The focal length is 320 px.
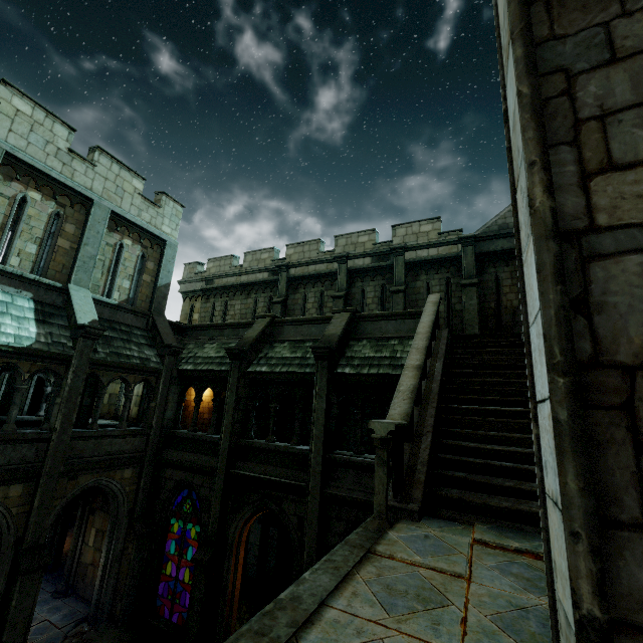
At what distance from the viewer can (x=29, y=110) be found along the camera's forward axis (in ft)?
34.0

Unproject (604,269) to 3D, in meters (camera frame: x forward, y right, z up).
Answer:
(1.52, 1.33, 0.24)

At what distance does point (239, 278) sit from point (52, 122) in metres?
10.1

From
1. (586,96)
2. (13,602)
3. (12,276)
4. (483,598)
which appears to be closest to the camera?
(586,96)

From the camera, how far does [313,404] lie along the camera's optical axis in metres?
9.84

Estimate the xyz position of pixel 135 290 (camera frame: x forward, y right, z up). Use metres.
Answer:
(13.56, -7.86, 1.29)

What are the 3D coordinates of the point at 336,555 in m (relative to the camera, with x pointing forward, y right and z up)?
(3.27, 0.15, -2.37)

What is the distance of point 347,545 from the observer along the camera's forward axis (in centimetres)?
353

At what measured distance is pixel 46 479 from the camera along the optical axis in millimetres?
9172

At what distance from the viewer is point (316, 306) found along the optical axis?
16.5m

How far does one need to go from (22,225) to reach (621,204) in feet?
46.4

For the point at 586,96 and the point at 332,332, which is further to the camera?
the point at 332,332

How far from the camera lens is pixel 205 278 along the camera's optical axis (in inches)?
798

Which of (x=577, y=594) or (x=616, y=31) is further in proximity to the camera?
(x=616, y=31)

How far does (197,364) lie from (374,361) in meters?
7.26

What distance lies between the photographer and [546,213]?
1636 millimetres

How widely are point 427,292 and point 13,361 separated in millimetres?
14571

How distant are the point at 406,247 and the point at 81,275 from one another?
42.6 feet

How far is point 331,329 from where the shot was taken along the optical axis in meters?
11.1

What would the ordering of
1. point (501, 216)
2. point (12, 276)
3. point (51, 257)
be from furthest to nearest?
point (501, 216) > point (51, 257) > point (12, 276)

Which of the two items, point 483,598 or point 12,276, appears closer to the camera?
point 483,598

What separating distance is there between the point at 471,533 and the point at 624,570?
11.4ft

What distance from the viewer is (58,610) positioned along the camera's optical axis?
11156 mm
